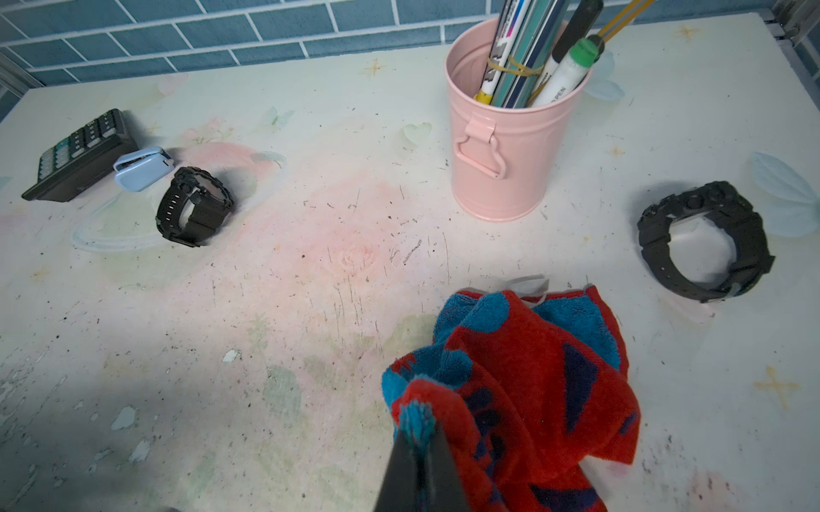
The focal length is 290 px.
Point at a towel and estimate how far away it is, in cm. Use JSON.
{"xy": [516, 379], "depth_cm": 18.1}
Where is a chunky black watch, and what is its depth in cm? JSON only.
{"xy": [194, 187], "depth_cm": 29.4}
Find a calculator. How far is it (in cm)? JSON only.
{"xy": [75, 164], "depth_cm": 36.6}
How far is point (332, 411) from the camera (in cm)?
23.3
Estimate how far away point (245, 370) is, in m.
0.257
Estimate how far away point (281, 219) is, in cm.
32.3
